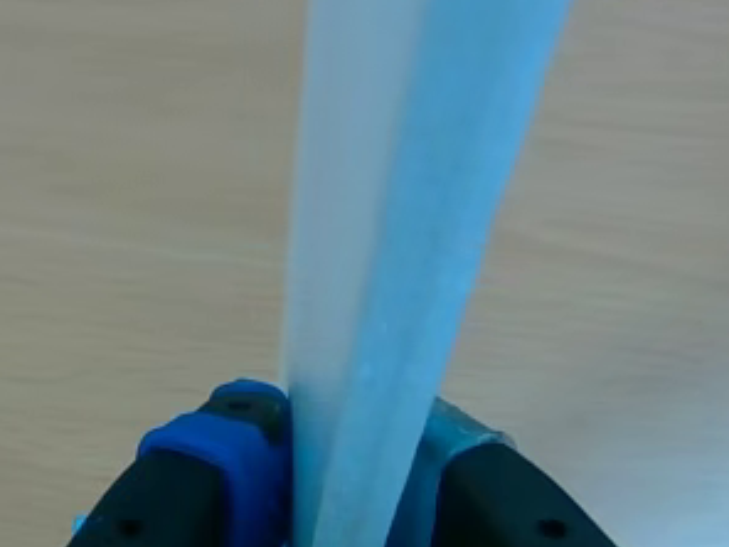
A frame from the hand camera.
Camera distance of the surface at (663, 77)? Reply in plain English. Looks like 12.6 inches.
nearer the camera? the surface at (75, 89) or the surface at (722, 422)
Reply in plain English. Going with the surface at (722, 422).
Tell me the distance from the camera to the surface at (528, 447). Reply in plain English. Roughly 8.5 inches from the viewpoint.
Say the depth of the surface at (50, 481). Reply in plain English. Around 7.5 inches.
